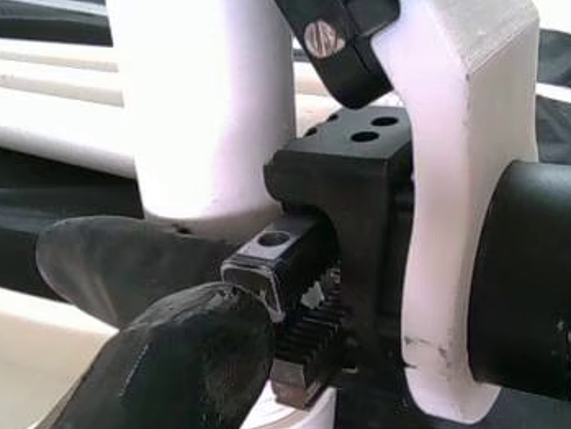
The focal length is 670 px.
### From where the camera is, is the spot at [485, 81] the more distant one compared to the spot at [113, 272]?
no

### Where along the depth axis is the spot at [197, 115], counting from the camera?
about 144 millimetres

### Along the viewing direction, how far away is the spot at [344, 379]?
about 140 millimetres

